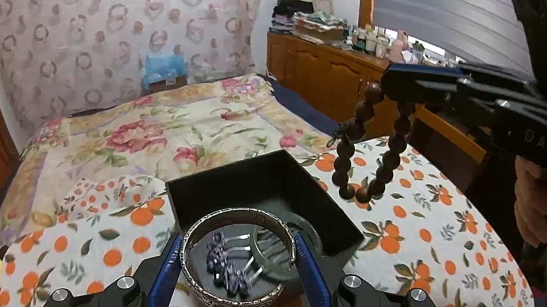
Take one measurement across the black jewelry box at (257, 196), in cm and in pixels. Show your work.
True size ≈ 15.4 cm
Edges: (174, 179), (346, 215)
Apparent size = sqrt((346 - 174)^2 + (215 - 179)^2) = 176 px
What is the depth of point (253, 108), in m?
1.095
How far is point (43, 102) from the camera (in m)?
1.373
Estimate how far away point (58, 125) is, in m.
0.954
